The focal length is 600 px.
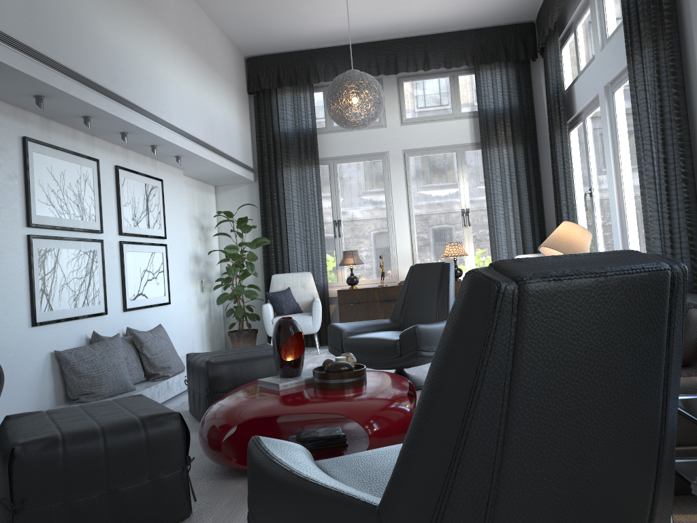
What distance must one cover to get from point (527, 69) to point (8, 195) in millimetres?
5176

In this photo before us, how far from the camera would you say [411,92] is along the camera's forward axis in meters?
6.74

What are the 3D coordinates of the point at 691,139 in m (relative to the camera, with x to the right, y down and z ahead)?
(1.88, -0.54, 3.30)

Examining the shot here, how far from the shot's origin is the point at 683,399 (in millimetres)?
1603

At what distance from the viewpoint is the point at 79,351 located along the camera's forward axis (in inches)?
144

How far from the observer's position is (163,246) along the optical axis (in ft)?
16.9

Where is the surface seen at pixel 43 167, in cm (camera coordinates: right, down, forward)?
(-182, -42, 361)

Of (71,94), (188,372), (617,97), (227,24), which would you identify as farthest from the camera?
(227,24)

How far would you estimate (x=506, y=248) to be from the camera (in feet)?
21.0

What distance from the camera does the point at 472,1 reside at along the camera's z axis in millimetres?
5851

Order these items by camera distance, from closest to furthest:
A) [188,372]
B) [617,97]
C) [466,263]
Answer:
[188,372] < [617,97] < [466,263]

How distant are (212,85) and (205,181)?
4.07ft

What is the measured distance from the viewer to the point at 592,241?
5.62 meters

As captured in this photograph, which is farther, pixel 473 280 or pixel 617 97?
pixel 617 97

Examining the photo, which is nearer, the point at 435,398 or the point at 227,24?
the point at 435,398

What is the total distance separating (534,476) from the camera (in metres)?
0.88

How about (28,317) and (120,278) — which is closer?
(28,317)

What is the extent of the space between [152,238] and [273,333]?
2.54 m

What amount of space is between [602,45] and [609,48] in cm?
25

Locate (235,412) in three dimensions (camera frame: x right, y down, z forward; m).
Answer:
(-0.46, 0.72, 2.47)

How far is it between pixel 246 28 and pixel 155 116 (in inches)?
84.5

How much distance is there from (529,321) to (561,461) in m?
0.23

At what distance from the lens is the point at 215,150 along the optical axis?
18.7 ft
